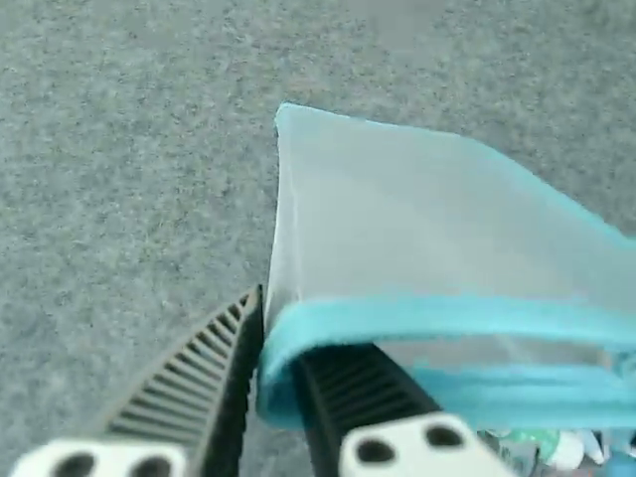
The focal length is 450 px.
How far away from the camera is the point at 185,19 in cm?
32.1

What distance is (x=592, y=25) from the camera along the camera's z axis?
0.36 meters

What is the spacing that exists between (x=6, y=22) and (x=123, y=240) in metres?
0.19

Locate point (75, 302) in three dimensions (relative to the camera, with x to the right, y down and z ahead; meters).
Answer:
(-0.123, 0.031, 0.228)

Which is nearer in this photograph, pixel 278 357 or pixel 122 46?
pixel 278 357

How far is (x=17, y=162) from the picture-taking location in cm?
25.9

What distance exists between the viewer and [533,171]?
294 millimetres

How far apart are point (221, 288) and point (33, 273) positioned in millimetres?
96

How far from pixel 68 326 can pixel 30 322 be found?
0.060 ft

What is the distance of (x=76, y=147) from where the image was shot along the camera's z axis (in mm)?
267

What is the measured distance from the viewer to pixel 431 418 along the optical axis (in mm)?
79

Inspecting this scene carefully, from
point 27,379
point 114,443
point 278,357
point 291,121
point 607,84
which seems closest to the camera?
point 114,443

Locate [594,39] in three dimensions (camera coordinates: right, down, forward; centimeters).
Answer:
(22.1, -16.0, 35.6)

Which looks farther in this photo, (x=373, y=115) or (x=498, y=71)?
(x=498, y=71)

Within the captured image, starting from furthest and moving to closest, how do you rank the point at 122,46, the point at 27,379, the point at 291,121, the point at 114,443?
the point at 122,46
the point at 291,121
the point at 27,379
the point at 114,443

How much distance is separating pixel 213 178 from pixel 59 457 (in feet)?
0.69

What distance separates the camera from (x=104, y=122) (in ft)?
0.91

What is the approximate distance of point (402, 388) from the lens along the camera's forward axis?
0.09 metres

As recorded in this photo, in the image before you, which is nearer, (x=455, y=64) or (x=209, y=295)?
(x=209, y=295)

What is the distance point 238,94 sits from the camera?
0.30 metres

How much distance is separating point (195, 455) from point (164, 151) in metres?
0.23

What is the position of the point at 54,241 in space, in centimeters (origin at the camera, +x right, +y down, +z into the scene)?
(-14.1, 0.1, 24.1)

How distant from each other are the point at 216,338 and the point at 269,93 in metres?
0.23
